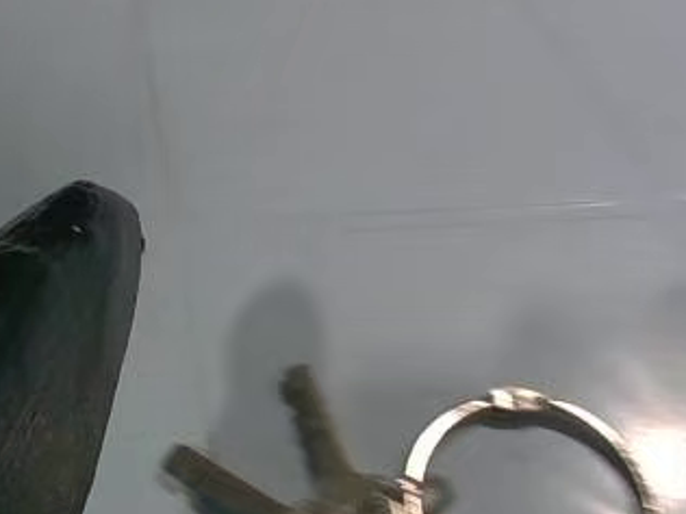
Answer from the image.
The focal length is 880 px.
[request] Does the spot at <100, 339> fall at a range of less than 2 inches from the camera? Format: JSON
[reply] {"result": false}
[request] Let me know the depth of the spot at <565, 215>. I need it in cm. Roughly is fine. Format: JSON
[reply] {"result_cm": 19}
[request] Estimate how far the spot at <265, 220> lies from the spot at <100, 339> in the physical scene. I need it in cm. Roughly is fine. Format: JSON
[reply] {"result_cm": 10}
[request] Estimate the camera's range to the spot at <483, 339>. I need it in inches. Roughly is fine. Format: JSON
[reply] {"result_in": 7}
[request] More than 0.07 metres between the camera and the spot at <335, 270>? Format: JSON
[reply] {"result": true}
